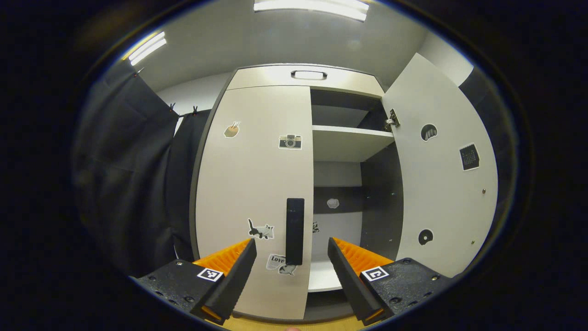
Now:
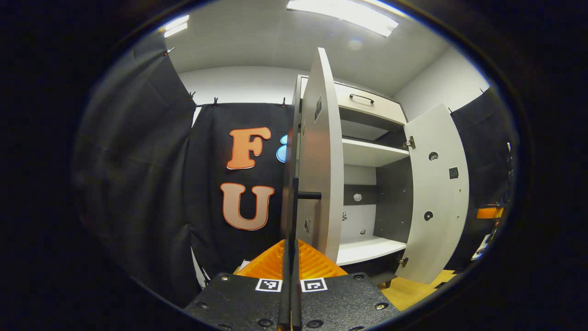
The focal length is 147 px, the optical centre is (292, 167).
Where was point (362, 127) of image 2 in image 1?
[328, 115]
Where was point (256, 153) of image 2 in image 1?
hidden
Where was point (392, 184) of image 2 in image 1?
[375, 182]
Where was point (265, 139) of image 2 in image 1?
hidden
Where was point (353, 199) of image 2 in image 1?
[326, 206]
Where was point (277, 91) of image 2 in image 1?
hidden
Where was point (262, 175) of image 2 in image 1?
hidden
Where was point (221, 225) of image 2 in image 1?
hidden
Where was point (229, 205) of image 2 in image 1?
hidden
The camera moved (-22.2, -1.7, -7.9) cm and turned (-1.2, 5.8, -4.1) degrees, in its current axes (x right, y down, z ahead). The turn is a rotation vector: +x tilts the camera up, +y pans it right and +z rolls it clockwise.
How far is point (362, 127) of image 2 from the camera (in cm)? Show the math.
Match in image 1: (328, 115)
Lens distortion: too large to triangulate
Estimated depth ≈ 60.1 cm
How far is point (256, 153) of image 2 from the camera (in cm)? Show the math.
Match in image 1: hidden, so can't triangulate
Estimated depth ≈ 88.7 cm
